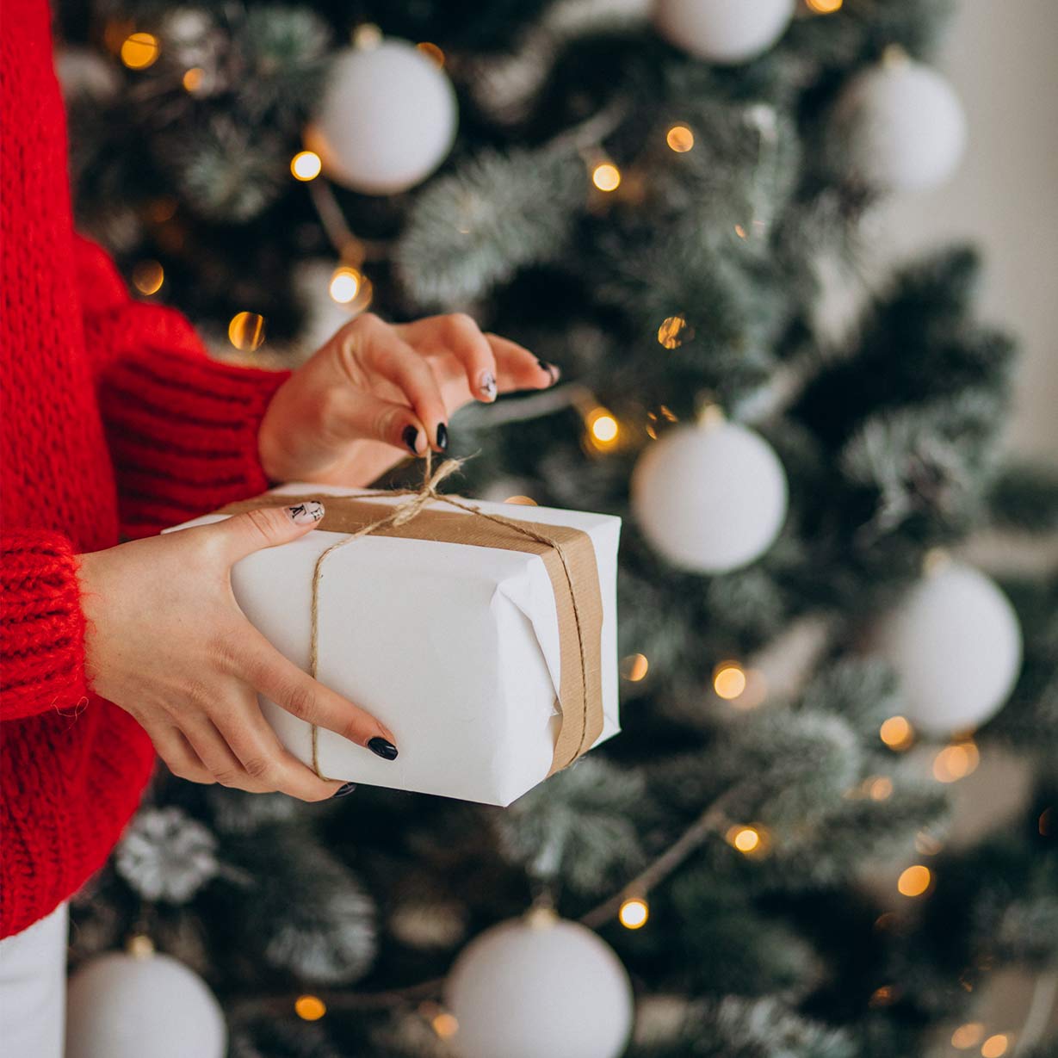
(1) the white bauble ornament @ (953, 647) how wide
Tell me briefly.
Solution: roughly 8.3cm
